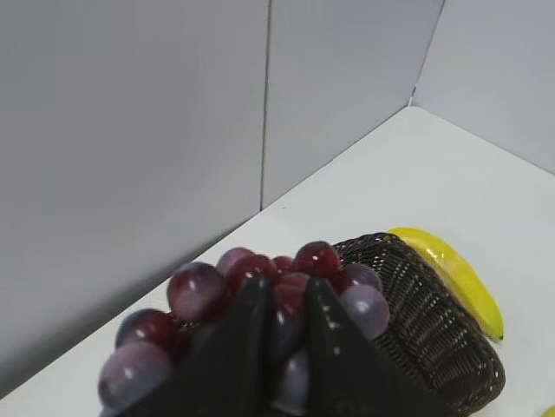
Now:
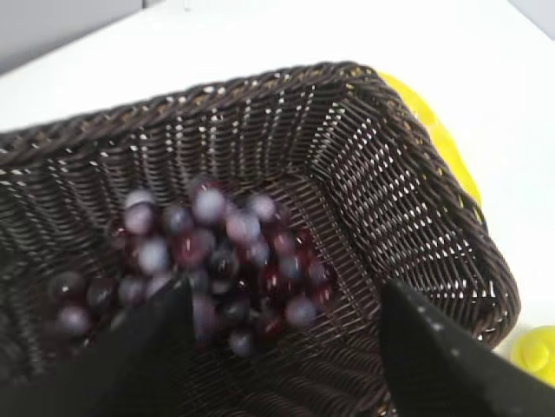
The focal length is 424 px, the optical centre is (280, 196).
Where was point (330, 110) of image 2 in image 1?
[375, 261]
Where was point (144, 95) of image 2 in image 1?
hidden
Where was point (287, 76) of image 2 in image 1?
[343, 246]
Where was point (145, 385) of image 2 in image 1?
on the gripper
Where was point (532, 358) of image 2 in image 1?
out of view
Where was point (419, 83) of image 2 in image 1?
[448, 232]
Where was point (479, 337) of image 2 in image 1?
[479, 399]
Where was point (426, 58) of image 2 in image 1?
[452, 213]
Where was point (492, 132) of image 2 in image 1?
[513, 262]
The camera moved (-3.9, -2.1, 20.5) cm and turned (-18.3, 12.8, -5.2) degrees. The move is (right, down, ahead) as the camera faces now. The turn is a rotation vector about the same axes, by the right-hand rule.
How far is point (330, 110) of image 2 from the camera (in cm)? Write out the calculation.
Match in image 1: (375, 261)
Lens distortion: small
With the camera's turn undone = (375, 261) rotated by (18.3, -12.8, 5.2) degrees = (278, 128)
Shift in x = 278 − 330 = -52 px
Pixels from centre = 278 − 280 = -2 px
Depth = (focal length × move right − pixels from centre × move ahead) / shift = (424 × (-3.9) − (-2) × 20.5) / (-52) = (-1653.6 − (-41)) / (-52) = -1612.6 / (-52) = 31.0 cm
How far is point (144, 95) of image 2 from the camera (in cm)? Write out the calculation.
Match in image 1: hidden, so can't triangulate
Estimated depth ≈ 34.5 cm
